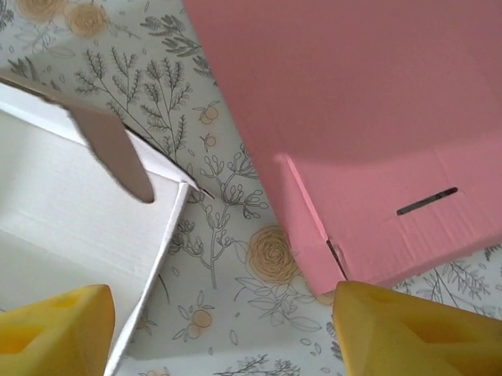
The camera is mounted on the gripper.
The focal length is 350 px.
Which side edge of the image, right or left, would the white box at (34, 223) reach if pushed sideways along the longest route out? right
Which direction of camera yaw, left or right, would take the white box at (34, 223) farther from the middle of the image? right
Which side of the pink cardboard blank at (357, 64) do I nudge, right or left, so it ends up closer to the middle of the image? right
